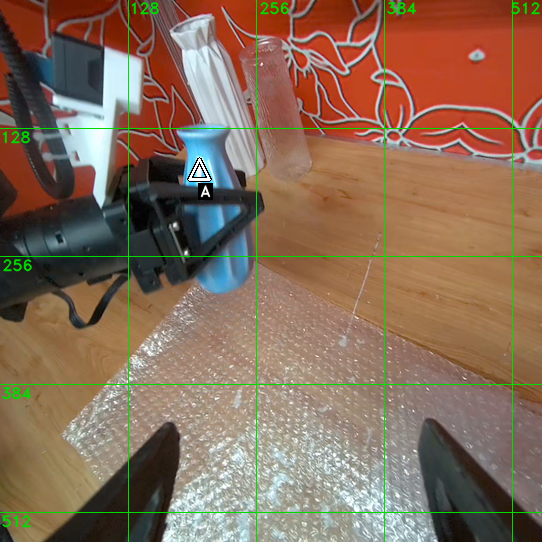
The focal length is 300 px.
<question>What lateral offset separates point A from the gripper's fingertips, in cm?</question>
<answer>Left: 7.9cm</answer>
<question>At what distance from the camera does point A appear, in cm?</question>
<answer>23.1cm</answer>
